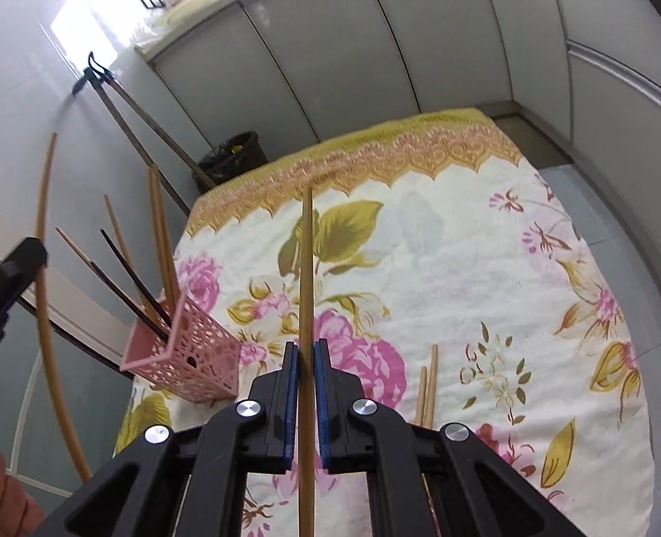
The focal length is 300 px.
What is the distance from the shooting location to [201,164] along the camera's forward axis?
938 mm

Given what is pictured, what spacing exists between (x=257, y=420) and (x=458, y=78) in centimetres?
116.2

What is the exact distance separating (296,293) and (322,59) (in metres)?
0.873

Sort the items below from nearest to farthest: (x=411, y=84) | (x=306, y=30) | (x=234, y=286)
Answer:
(x=234, y=286), (x=306, y=30), (x=411, y=84)

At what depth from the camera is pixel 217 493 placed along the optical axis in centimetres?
4.5

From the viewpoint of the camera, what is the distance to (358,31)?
0.728 m

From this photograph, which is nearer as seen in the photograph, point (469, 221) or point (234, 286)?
point (469, 221)

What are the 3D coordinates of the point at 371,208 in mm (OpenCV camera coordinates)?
(53, -77, 371)

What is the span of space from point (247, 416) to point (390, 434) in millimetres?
39

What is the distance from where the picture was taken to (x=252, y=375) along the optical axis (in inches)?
11.16

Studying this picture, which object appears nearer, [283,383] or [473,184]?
[283,383]

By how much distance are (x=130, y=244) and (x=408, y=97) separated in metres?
1.010

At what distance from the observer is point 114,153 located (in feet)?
1.956

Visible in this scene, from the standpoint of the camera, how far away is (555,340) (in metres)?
0.187

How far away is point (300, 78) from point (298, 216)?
732 millimetres

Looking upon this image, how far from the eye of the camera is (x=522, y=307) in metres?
0.219

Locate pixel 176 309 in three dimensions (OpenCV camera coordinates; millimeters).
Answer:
(-136, 36, 235)

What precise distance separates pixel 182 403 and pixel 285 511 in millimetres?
180

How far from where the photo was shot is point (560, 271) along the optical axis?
8.64 inches

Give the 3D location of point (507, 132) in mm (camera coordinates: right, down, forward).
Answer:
(666, -506, 872)

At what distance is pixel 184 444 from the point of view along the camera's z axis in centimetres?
6.3

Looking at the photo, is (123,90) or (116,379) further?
(123,90)

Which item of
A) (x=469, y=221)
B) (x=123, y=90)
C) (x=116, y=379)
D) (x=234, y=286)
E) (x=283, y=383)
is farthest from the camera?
(x=123, y=90)
